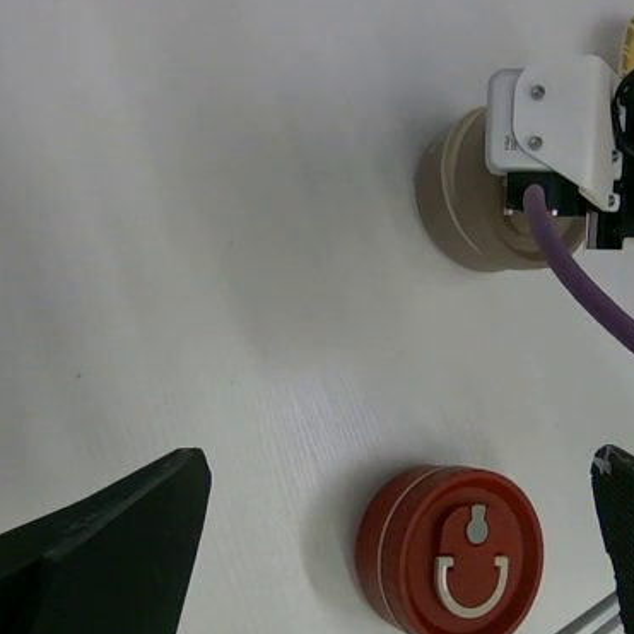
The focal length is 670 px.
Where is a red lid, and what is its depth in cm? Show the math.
Position in the image: (452, 547)
Edges: (360, 534), (539, 579)
Size in pixels = √((539 − 360)² + (579 − 534)²) = 185 px
Actual size ≈ 12.3 cm
Distance = focal length × actual size ÷ size in pixels = 670 × 12.3 ÷ 185 = 44.5 cm
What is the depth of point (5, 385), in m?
0.34
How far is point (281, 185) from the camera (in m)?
0.43
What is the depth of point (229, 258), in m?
0.41
